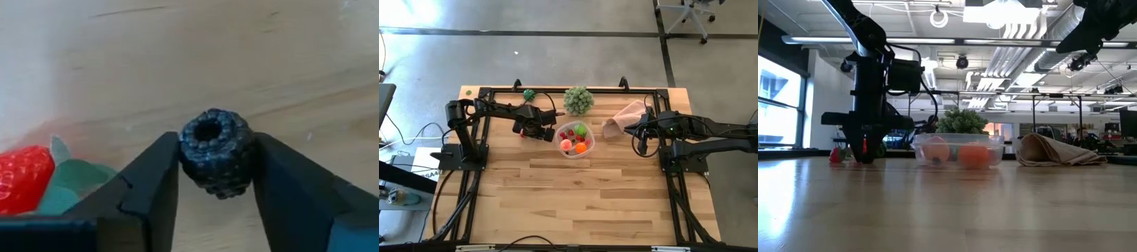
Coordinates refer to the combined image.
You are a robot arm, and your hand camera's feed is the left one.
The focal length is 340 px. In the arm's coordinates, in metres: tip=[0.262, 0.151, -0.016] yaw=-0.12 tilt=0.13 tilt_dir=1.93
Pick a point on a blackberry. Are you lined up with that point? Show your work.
Blackberry: pixel (216, 154)
Where the gripper would land: (221, 149)
Gap right in the picture ≈ -0.003 m
Gap up in the picture ≈ 0.005 m
Picture right, in the arm's axes = (cos(yaw), sin(yaw)) = (cos(-0.12), sin(-0.12)) = (0.993, -0.120)
Picture up, in the arm's axes = (-sin(yaw), cos(yaw)) = (0.120, 0.993)
Move = gap right * picture right + gap up * picture up = -0.003 * (0.993, -0.120) + 0.005 * (0.120, 0.993) = (-0.002, 0.005) m
Goal = tip + move = (0.262, 0.151) + (-0.002, 0.005) = (0.260, 0.156) m
Distance to move = sqrt((-0.002)^2 + 0.005^2) = 0.005 m
Lined up (within 0.02 m)? 0.005 < 0.02, so yes
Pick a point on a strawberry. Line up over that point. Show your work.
Strawberry: pixel (9, 180)
Where the gripper would land: (221, 149)
Gap right in the picture ≈ -0.062 m
Gap up in the picture ≈ -0.003 m
Picture right, in the arm's axes = (cos(yaw), sin(yaw)) = (cos(-0.12), sin(-0.12)) = (0.993, -0.120)
Picture up, in the arm's axes = (-sin(yaw), cos(yaw)) = (0.120, 0.993)
Move = gap right * picture right + gap up * picture up = -0.062 * (0.993, -0.120) + (-0.003) * (0.120, 0.993) = (-0.062, 0.004) m
Goal = tip + move = (0.262, 0.151) + (-0.062, 0.004) = (0.200, 0.155) m
Distance to move = sqrt((-0.062)^2 + 0.004^2) = 0.062 m
Lined up already (within 0.02 m)? 0.062 >= 0.02, so no
